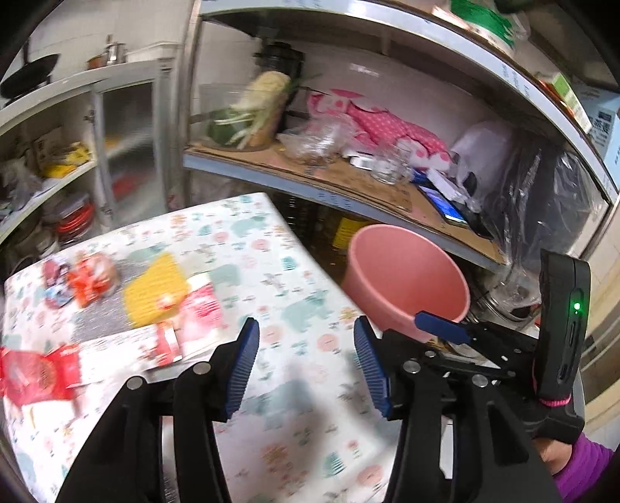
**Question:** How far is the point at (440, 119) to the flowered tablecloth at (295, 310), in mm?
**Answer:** I get 739 millimetres.

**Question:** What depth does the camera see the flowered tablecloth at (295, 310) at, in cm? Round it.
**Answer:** 27 centimetres or so.

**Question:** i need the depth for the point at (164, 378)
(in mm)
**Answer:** It's roughly 177 millimetres from the lens.

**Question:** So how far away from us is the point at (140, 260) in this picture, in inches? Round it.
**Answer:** It's 10 inches away.

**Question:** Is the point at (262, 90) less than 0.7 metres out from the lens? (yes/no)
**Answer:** Yes

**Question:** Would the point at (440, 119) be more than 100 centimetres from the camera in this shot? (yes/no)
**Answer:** No

